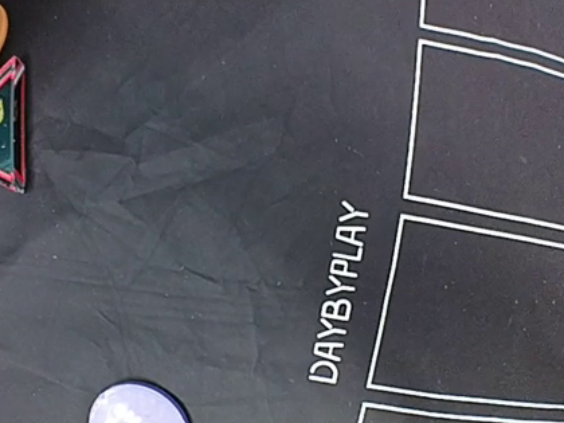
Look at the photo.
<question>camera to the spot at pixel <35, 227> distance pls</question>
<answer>Around 7.5 inches.</answer>
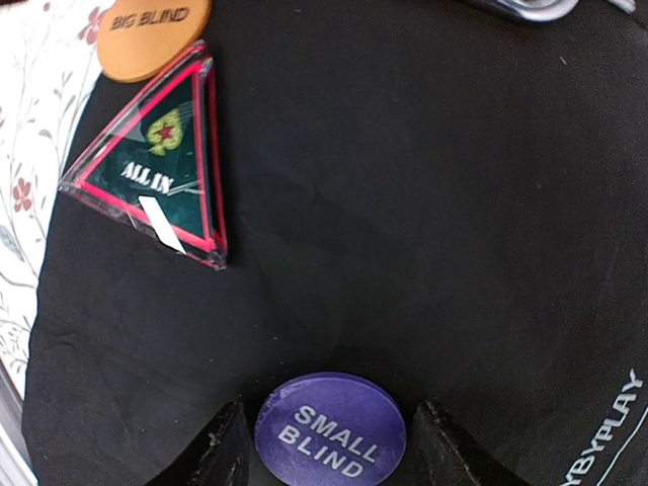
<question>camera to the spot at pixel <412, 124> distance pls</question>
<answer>Around 3.6 inches.</answer>
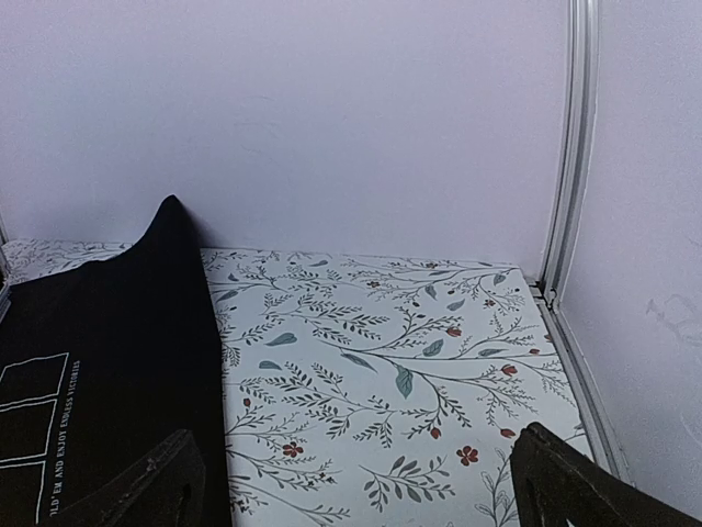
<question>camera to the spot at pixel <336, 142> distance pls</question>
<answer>Around 18.5 inches.</answer>
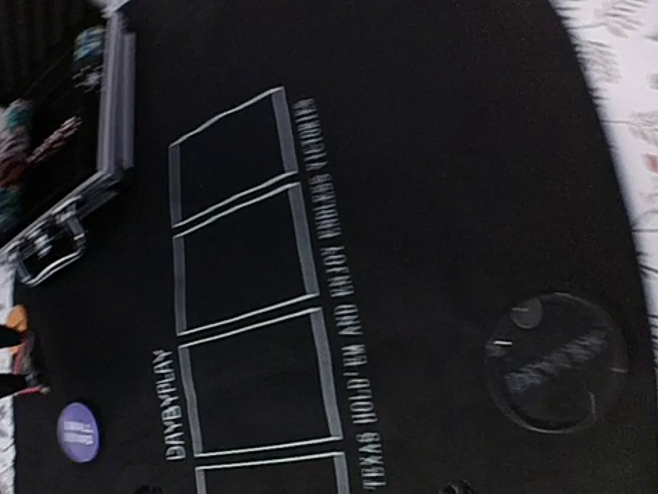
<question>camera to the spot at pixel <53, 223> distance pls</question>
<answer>Around 14.0 inches.</answer>
